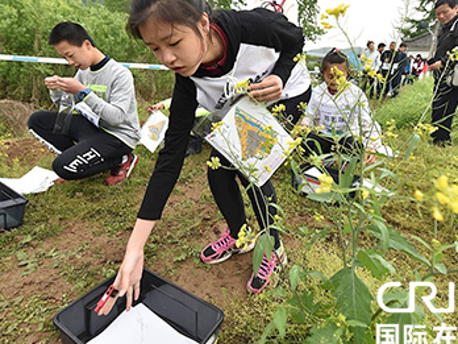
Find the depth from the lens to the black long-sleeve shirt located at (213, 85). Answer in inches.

Somewhere near 43.6 inches.

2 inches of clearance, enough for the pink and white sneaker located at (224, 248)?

No

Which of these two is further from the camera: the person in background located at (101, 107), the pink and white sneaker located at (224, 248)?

It would be the person in background.

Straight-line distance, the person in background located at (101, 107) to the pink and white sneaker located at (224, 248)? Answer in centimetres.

Somewhere around 95.0 centimetres.

